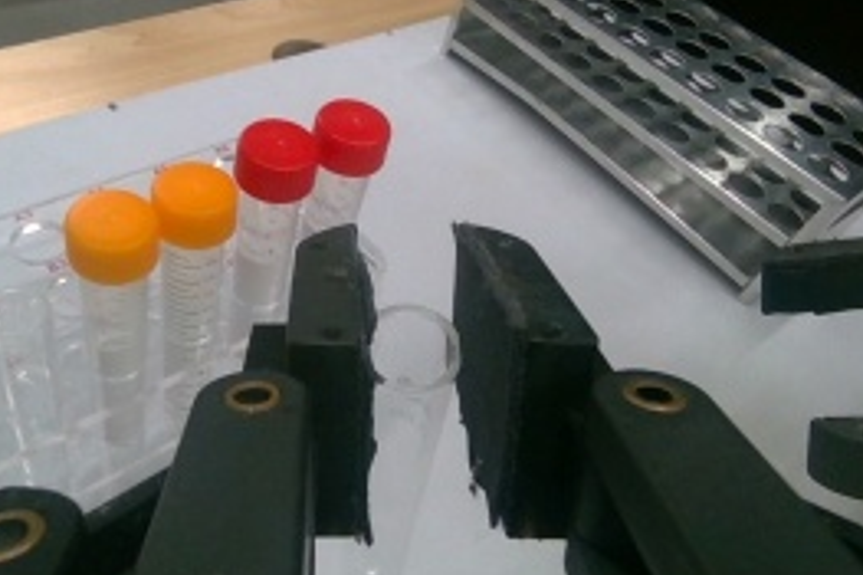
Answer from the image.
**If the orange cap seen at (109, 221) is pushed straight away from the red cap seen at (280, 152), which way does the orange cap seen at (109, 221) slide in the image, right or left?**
Left.

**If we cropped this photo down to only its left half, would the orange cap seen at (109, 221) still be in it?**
Yes.

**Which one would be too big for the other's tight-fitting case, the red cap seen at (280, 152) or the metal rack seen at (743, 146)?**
The metal rack.

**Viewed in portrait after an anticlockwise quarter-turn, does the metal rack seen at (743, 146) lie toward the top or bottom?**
Top.

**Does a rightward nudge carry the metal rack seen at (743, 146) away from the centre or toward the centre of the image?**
Away from the centre.

